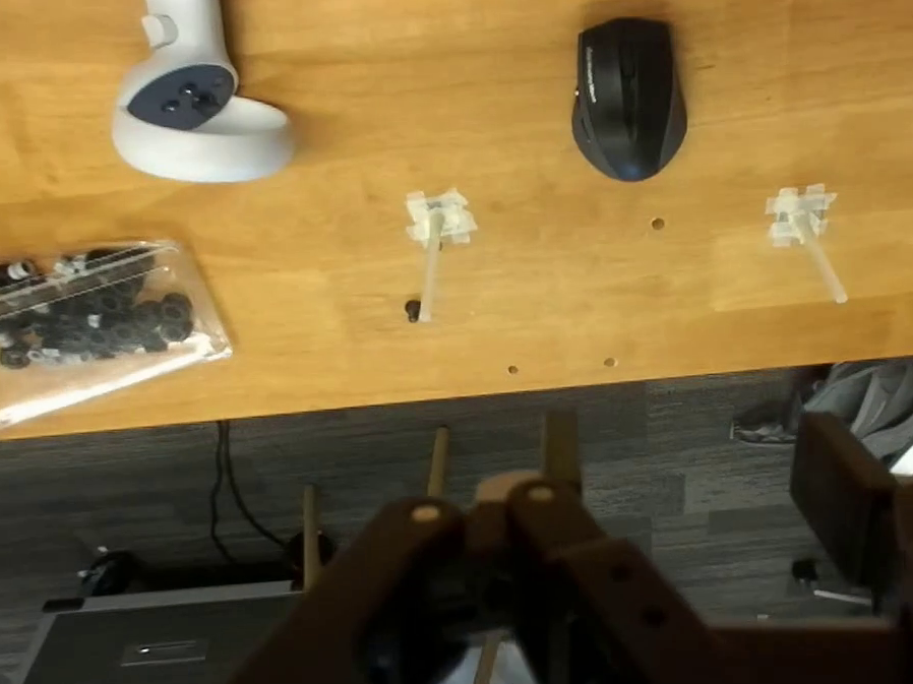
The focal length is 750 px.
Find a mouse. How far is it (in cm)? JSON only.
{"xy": [629, 105], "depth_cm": 43.5}
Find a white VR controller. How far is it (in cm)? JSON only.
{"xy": [241, 140], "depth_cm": 40.0}
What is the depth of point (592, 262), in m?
0.55
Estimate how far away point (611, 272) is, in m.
0.56
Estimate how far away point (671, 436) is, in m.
1.80
